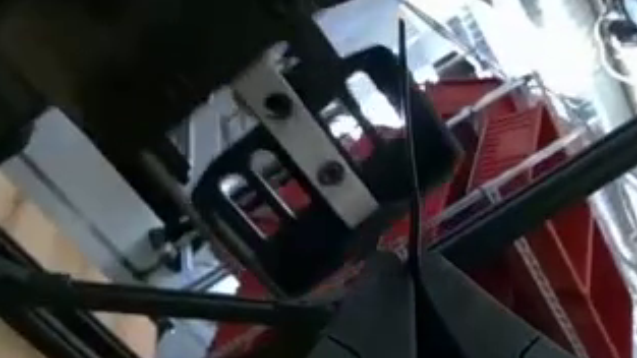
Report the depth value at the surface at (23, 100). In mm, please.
It's about 493 mm away.
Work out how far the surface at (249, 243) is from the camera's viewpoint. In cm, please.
Its depth is about 15.8 cm.
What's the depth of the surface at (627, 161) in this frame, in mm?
601 mm.
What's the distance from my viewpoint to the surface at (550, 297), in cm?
Its depth is about 194.6 cm.
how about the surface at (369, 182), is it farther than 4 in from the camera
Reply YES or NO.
YES.
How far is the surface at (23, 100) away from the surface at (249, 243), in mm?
Around 397 mm.
